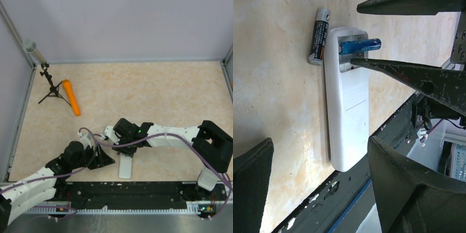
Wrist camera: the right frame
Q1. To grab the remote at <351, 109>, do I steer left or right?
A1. Right

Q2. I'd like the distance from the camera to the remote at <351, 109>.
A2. Roughly 19.7 cm

